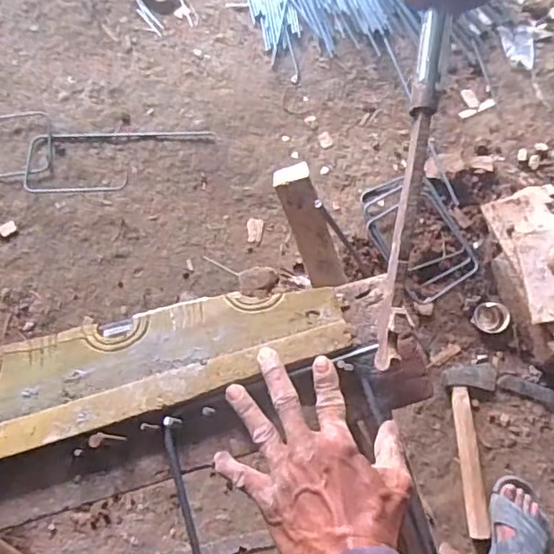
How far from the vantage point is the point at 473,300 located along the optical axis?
4.243 ft

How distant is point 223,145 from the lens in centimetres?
135.6

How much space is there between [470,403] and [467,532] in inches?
10.60

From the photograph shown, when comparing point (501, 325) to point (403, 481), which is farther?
point (501, 325)

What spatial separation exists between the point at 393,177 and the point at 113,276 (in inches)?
28.52

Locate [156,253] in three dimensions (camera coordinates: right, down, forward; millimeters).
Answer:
(-286, -55, 1305)

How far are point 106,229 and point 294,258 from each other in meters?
0.457

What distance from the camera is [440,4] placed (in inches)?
18.54

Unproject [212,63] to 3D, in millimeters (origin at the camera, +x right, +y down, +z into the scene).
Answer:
(-173, -573, 1465)

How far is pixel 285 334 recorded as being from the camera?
467mm

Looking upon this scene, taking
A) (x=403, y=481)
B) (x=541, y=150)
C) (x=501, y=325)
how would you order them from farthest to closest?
(x=541, y=150) → (x=501, y=325) → (x=403, y=481)

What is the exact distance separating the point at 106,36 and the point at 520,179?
115.3cm

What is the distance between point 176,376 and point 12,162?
44.58 inches

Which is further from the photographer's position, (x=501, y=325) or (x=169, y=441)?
(x=501, y=325)

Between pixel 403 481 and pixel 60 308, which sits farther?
pixel 60 308

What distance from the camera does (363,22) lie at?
150.7cm

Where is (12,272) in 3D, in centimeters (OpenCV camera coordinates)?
(-62.6, -1.1, 131.4)

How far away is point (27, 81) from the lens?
141.0 cm

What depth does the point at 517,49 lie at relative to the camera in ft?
4.964

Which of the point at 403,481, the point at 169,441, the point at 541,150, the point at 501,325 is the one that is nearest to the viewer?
the point at 403,481

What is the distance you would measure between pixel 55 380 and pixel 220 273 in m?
0.835

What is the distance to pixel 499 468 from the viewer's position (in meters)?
1.207

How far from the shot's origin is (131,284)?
4.242 feet
